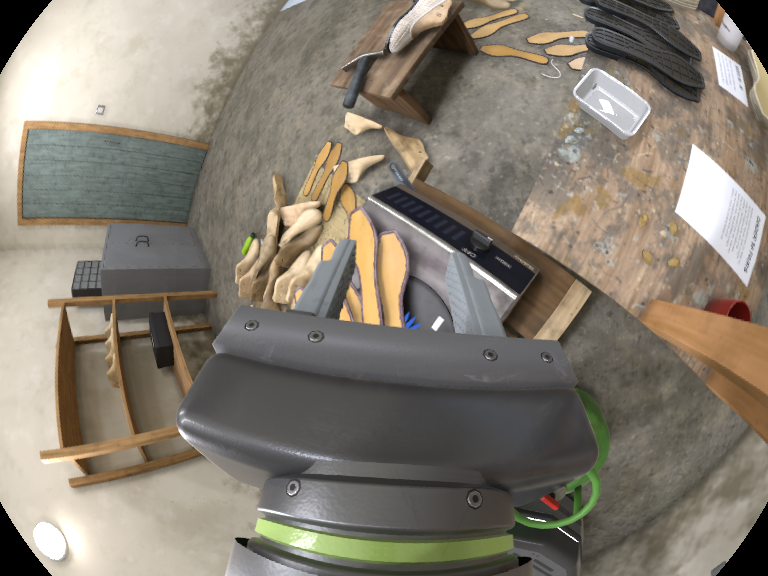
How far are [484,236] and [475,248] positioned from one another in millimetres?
25

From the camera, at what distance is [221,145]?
173.1 centimetres

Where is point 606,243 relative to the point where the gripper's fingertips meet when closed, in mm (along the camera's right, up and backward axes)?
(326, 50, -136)

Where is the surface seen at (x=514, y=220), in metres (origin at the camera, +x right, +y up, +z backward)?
(0.331, 0.171, -0.602)

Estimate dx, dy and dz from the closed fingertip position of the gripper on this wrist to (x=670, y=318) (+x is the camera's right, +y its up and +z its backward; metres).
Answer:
(0.329, -0.054, -0.017)

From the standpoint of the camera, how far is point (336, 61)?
946 mm

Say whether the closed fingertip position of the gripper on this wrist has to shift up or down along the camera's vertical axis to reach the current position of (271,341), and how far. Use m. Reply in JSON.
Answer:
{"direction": "down", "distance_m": 0.033}

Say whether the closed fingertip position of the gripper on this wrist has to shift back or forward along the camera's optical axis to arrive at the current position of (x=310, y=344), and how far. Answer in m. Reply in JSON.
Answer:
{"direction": "back", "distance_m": 0.093}

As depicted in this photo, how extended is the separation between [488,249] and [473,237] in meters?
0.033

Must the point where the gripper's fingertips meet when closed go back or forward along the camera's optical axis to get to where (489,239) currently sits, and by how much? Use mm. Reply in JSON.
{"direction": "forward", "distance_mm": 234}

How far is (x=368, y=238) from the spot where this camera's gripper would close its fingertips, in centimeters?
32.0

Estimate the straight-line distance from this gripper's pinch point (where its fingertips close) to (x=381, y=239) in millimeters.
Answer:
304

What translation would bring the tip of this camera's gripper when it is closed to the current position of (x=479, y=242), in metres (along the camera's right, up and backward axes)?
(0.145, 0.057, -0.249)

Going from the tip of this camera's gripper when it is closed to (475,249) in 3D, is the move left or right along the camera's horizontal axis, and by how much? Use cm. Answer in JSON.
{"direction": "right", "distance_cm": 13.7}

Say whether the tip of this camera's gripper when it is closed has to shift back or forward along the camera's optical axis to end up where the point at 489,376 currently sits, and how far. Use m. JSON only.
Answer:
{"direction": "back", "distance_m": 0.098}

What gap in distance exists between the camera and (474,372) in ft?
0.216

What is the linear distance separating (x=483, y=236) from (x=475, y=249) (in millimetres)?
25

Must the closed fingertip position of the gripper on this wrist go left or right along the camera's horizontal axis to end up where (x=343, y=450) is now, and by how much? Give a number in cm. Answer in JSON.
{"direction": "left", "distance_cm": 1.9}

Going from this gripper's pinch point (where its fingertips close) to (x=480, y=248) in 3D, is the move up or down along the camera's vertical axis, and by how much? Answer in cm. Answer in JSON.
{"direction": "up", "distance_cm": 4.6}

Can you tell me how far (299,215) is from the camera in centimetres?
100.2
